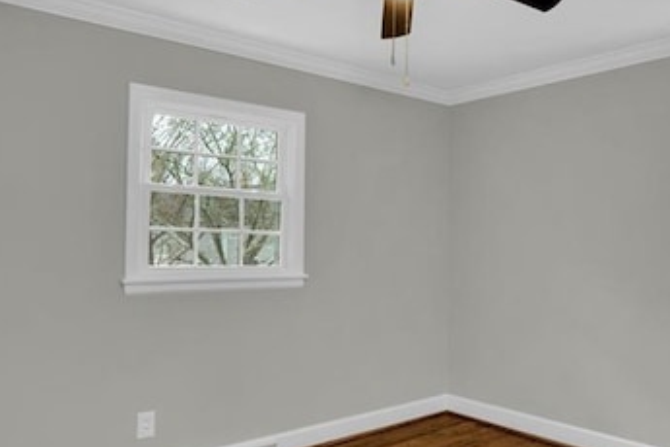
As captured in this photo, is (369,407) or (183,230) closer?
(183,230)

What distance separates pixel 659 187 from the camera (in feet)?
11.3

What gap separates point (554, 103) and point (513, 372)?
1.91m

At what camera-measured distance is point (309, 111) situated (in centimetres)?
411

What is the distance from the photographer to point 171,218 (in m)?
3.61

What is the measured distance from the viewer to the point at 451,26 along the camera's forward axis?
3.36 m

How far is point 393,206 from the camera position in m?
4.51

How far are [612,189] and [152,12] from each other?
2840 millimetres

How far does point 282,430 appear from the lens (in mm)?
3924

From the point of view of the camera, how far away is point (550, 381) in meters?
4.01

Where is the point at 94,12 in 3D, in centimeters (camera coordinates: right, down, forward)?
(-118, -106, 333)

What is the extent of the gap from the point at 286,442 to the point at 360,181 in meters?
1.78

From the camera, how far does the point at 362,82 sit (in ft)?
14.2

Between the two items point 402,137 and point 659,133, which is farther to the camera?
point 402,137

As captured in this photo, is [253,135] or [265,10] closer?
[265,10]

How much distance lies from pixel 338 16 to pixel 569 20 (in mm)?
1238

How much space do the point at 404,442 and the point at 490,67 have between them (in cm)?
259

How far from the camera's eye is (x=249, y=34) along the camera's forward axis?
12.1 ft

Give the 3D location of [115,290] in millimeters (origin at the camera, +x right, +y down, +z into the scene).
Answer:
(-1113, 351, 3393)

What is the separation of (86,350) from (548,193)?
2.93m

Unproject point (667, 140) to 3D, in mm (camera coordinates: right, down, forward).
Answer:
(1967, -491, 3402)
